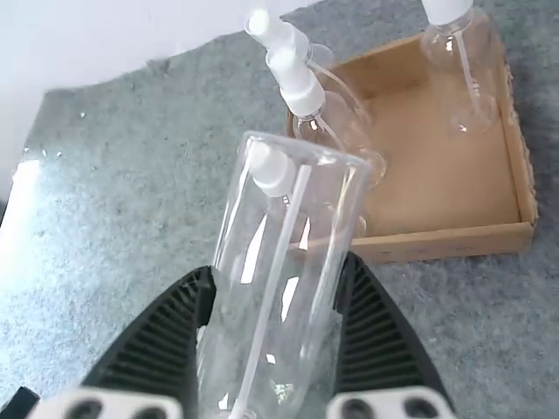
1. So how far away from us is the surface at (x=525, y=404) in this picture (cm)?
The surface at (x=525, y=404) sits about 23.1 cm away.
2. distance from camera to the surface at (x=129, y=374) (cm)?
Maybe 8.4 cm.
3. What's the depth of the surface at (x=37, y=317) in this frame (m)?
Close to 0.494 m.
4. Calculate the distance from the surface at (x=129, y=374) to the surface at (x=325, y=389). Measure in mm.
~232 mm
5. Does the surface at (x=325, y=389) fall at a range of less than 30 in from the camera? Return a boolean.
True
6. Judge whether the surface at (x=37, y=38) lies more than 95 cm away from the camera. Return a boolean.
False
